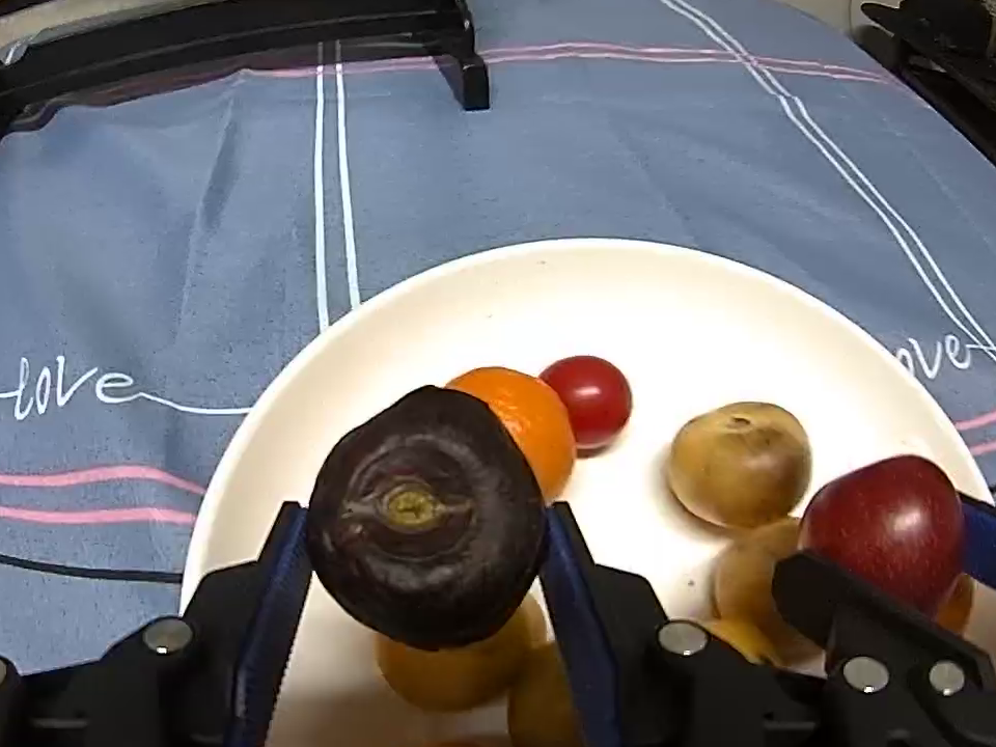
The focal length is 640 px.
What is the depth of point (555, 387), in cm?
19.1
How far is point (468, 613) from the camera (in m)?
0.101
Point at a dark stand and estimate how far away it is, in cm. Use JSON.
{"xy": [424, 16], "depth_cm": 38.8}
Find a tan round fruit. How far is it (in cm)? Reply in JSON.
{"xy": [742, 461], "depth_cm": 15.9}
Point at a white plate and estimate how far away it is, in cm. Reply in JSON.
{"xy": [701, 329], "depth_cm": 22.3}
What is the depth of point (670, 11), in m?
0.460
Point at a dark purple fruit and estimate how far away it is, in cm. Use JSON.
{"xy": [424, 512], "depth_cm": 10.8}
